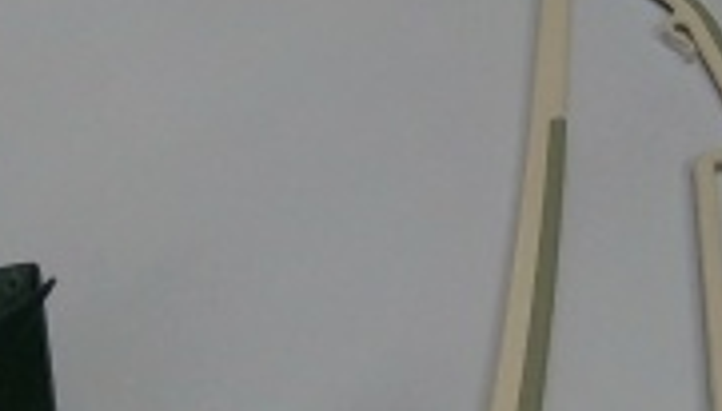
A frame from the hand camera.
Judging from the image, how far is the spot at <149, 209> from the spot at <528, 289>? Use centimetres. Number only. 11.0
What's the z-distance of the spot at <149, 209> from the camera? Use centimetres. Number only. 25.0
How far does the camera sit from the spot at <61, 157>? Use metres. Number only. 0.263
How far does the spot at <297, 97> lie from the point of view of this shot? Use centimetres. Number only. 29.8
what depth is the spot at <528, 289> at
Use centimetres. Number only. 23.9
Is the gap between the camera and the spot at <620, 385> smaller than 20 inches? yes
